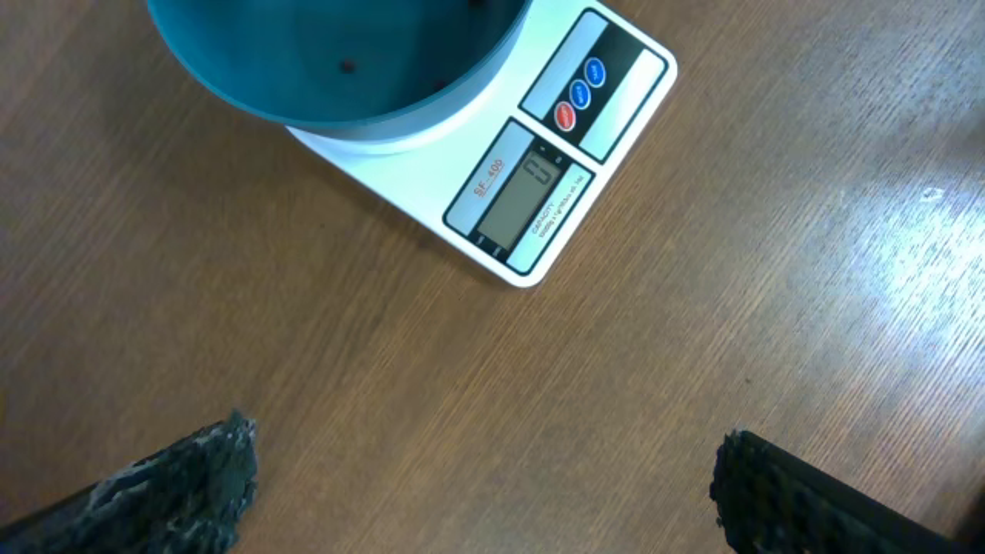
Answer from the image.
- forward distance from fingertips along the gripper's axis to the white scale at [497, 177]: 7.6 inches
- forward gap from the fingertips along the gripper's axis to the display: 7.6 inches
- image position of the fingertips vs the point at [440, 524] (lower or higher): higher
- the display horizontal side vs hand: right
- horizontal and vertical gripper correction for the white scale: right by 0.1 inches, up by 0.1 inches
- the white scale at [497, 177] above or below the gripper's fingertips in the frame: above
